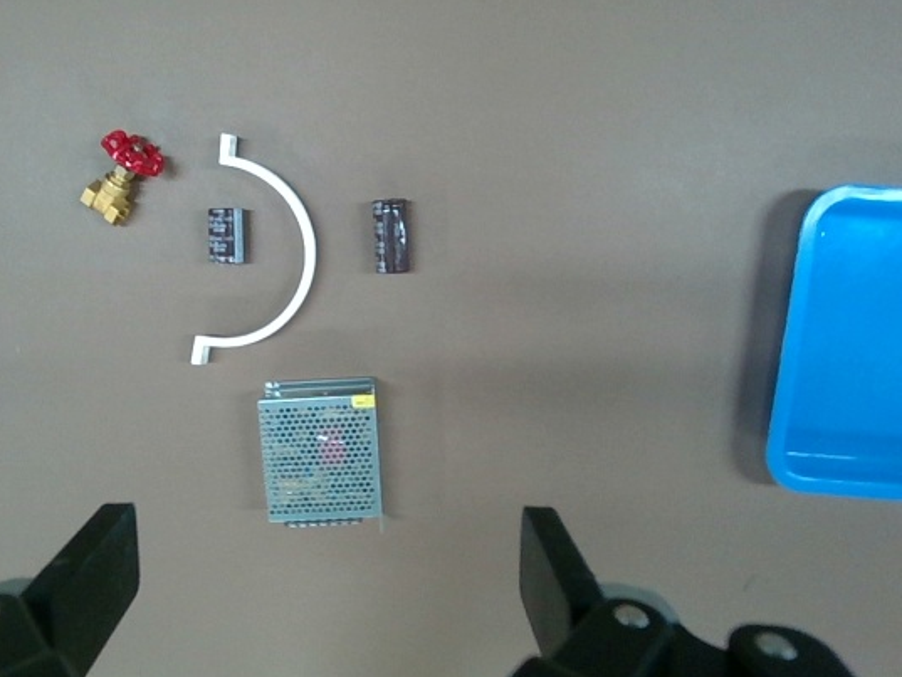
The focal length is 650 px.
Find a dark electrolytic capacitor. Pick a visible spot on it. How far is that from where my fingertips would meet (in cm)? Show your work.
Where the fingertips would meet: pixel (329, 542), depth: about 16.4 cm
Dark electrolytic capacitor: pixel (388, 212), depth: about 54.6 cm
Ahead = object depth - fingertip depth = 54.6 - 16.4 = 38.2 cm
Right of the fingertips: about 2.6 cm
Down from the fingertips: about -13.2 cm
Straight-line distance = sqrt(ahead^2 + right^2 + down^2) = sqrt(38.2^2 + 2.6^2 + (-13.2)^2) = 40.5 cm
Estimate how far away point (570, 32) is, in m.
0.546
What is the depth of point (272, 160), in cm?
56.2
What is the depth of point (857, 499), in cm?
59.3
